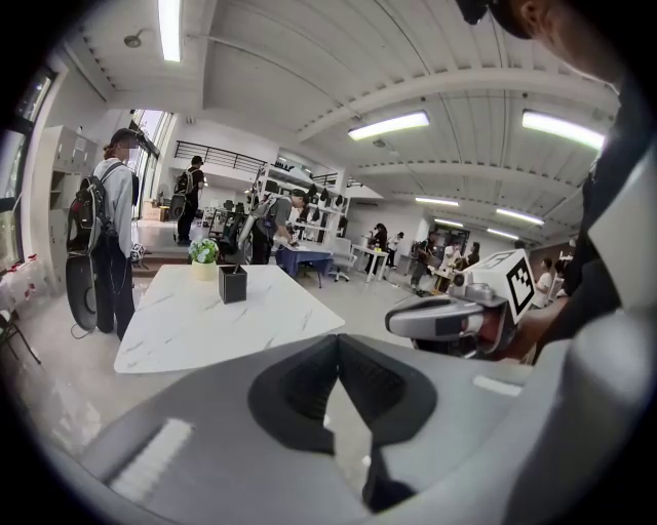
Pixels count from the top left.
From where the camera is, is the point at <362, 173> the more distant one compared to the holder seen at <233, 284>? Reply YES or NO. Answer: YES
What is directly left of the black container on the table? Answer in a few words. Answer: a potted plant
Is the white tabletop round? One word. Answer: No
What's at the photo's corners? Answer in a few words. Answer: dark, black vignetting
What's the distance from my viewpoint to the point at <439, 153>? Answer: It's about 2.13 m away.
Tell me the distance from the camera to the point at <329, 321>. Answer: I'd estimate 0.56 m.
